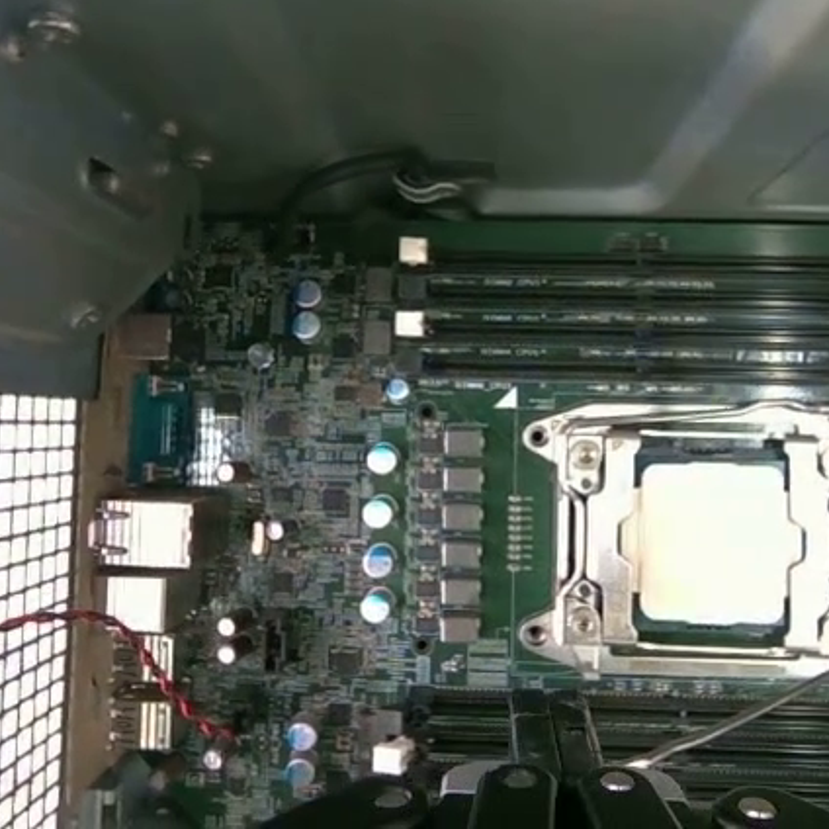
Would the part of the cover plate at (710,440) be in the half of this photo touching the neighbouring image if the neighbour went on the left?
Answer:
No.
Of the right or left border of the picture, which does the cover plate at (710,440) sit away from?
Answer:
Left.
